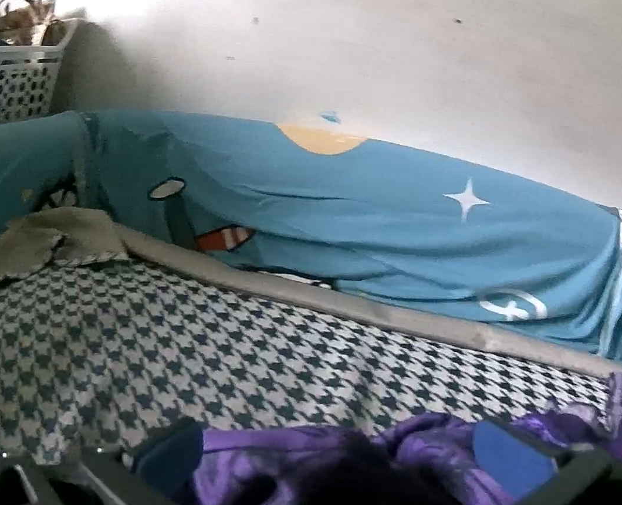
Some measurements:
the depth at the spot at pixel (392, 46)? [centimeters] 50.4 cm
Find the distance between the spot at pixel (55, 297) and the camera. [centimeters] 38.9 cm
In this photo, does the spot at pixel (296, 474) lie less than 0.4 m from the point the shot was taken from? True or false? True
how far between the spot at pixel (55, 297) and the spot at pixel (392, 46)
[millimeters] 481 mm
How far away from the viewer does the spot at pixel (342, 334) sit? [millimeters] 411 mm
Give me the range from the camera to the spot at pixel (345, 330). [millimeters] 419 mm
